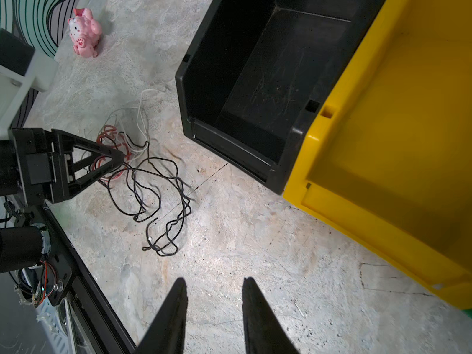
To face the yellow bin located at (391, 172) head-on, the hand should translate 146 mm right and 16 mm up.
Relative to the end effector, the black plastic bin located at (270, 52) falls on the right.
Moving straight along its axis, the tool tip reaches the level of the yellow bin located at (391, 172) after 82 mm.
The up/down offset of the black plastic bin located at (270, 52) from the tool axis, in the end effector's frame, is 101 mm up.
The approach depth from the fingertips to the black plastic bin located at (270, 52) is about 190 mm.
